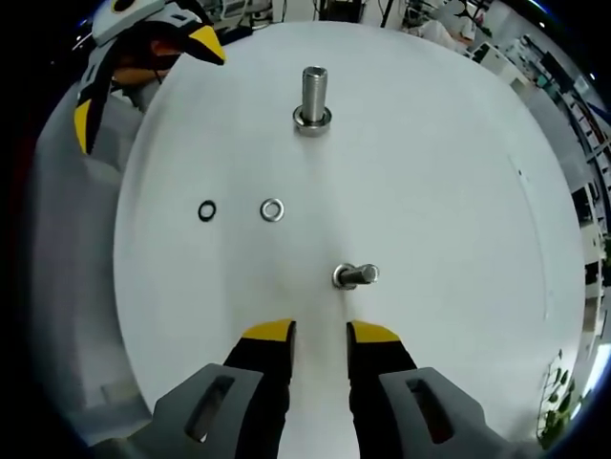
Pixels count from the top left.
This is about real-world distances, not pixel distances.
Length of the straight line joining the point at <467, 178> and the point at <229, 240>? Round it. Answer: roughly 25 centimetres
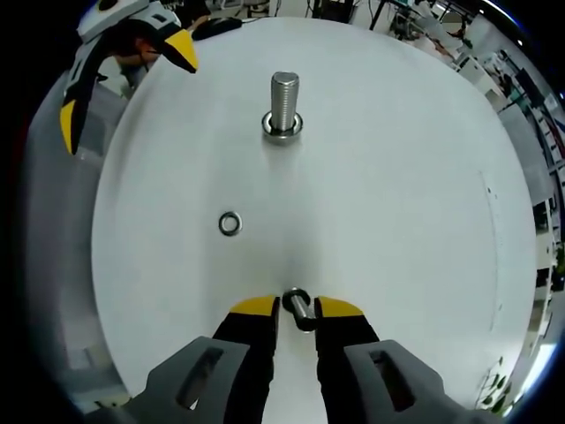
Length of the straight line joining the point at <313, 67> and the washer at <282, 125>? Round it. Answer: roughly 14 centimetres
